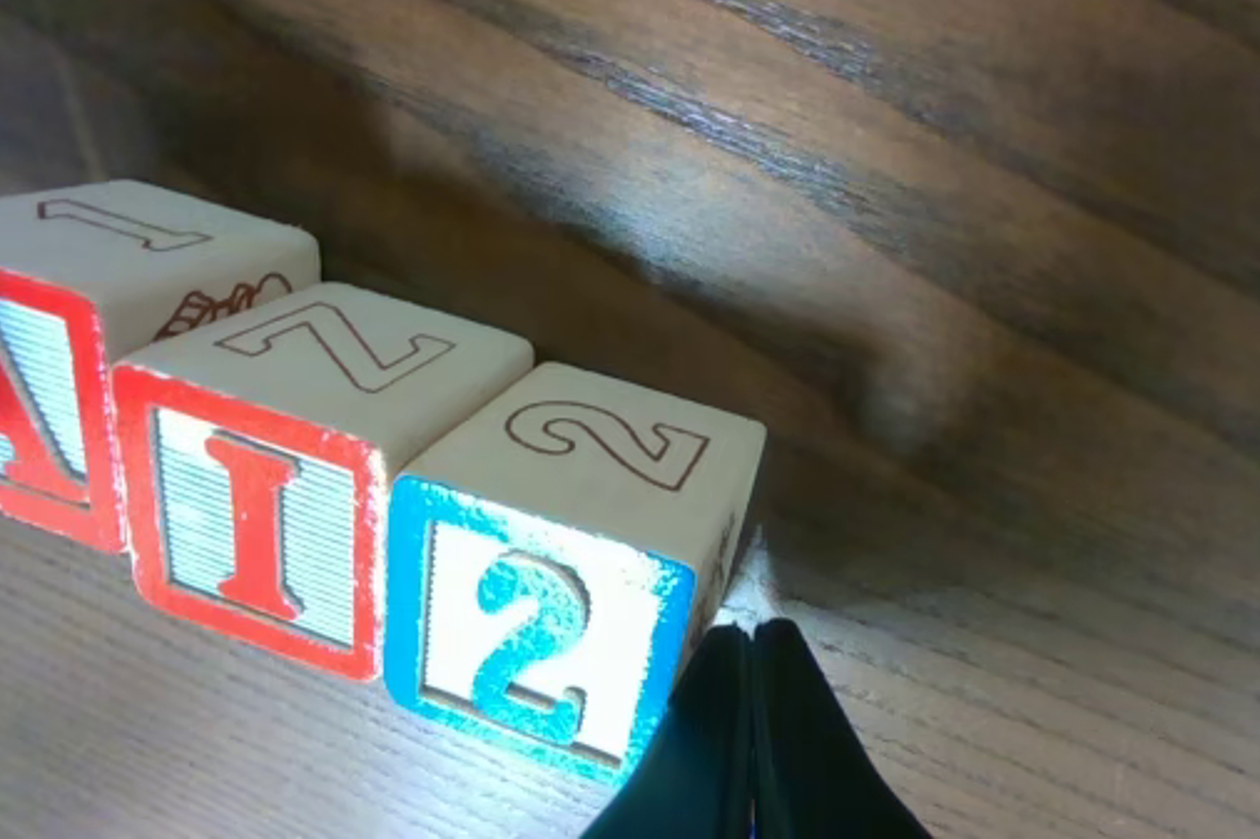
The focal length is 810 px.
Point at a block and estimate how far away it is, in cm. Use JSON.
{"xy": [285, 404], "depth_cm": 7.3}
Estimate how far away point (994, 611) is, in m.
0.10
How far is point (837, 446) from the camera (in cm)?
9.4
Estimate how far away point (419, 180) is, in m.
0.09
